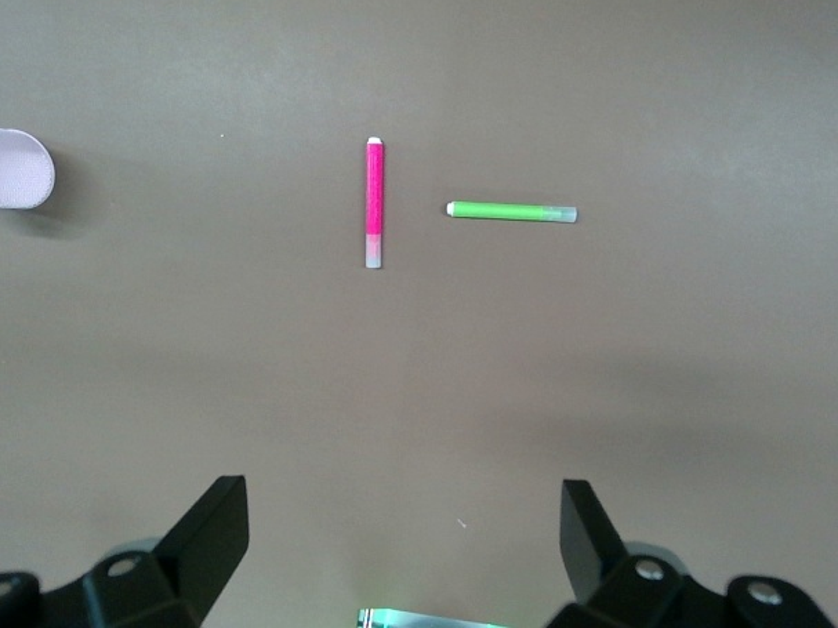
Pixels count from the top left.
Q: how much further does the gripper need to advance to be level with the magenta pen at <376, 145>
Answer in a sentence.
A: The along-axis distance from the fingertips to the magenta pen at <376, 145> works out to 40.4 centimetres.
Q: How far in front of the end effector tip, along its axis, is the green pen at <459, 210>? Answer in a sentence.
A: The approach depth from the fingertips to the green pen at <459, 210> is about 40.3 centimetres.
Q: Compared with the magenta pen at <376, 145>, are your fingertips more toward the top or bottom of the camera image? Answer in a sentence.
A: The fingertips are nearer the bottom of the camera image than the magenta pen at <376, 145>.
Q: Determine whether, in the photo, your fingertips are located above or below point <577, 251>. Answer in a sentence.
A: In the photo, the fingertips are below point <577, 251>.
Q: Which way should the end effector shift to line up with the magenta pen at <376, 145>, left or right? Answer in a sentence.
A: Measured against the claw, the magenta pen at <376, 145> lies left.
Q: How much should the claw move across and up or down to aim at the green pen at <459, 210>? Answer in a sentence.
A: The gripper is lined up with the green pen at <459, 210> once it moves 2.9 centimetres to the right and 10.5 centimetres up.
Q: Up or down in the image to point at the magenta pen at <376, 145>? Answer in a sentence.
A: Pointing the TCP at the magenta pen at <376, 145> means moving it in the image up.
